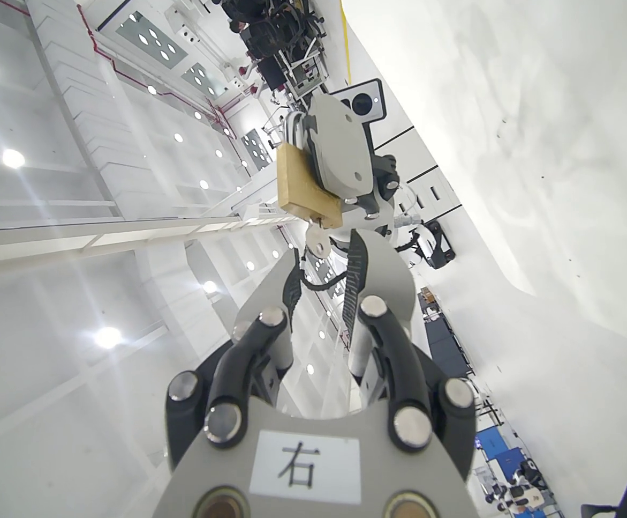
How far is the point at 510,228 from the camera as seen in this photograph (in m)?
0.355

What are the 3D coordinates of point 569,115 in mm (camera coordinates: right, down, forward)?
(182, -102, 170)

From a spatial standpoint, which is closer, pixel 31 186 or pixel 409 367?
pixel 409 367

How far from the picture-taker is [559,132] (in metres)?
0.188

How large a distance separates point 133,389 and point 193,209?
2704 mm

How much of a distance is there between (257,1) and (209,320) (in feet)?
14.139

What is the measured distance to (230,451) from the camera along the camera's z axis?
0.173ft

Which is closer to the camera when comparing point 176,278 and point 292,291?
point 292,291

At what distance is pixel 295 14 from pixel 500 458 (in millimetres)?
7388

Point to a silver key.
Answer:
(317, 241)

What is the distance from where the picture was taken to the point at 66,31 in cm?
310.6

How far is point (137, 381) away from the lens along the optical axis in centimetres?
269.7

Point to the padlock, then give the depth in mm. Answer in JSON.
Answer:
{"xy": [301, 185], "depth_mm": 120}

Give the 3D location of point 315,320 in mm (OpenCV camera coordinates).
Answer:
(68, 1408, 5856)

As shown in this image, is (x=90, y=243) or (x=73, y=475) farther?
(x=90, y=243)

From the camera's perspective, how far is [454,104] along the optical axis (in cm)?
30.3

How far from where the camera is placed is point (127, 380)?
2624 millimetres

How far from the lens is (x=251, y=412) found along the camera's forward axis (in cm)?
6.1

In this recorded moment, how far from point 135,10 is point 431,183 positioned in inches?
214.00
